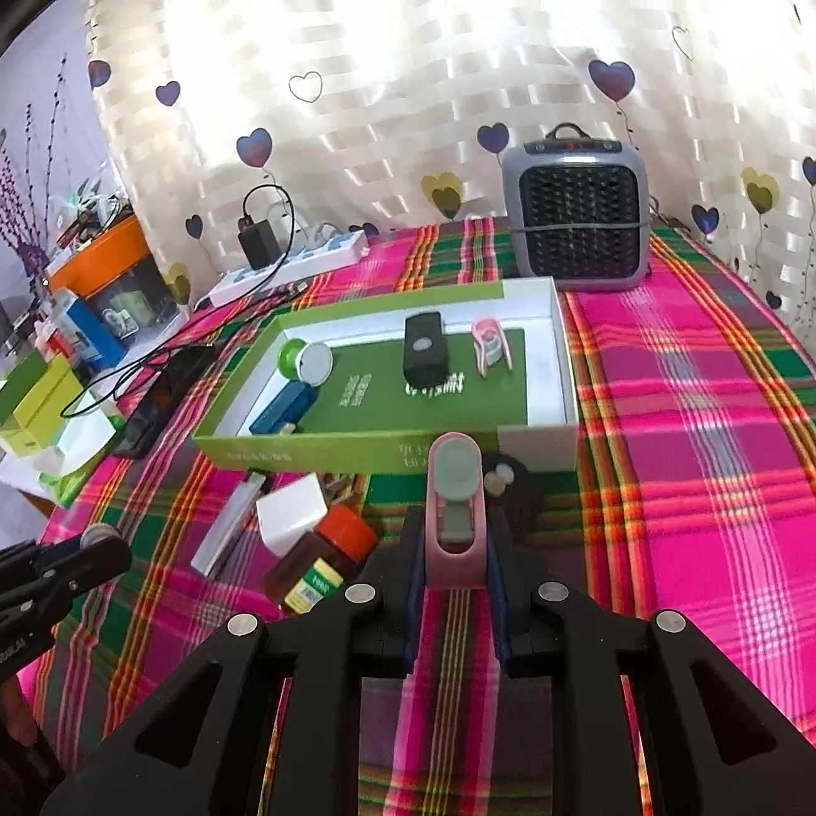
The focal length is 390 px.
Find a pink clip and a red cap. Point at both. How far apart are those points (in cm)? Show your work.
Pink clip: at (454, 516), depth ≈ 11.3 cm
Red cap: at (343, 528), depth ≈ 16.3 cm
Offset in the image plane ≈ 5.2 cm
Depth offset = 16.3 - 11.3 = 5.0 cm
Total distance = sqrt(offset in the image plane^2 + depth offset^2) = sqrt(5.2^2 + 5.0^2) = 7.2 cm
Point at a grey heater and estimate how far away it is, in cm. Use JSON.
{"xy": [577, 194], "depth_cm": 24.5}
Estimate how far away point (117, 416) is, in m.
0.312
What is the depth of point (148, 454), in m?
0.280
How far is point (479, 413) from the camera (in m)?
0.231
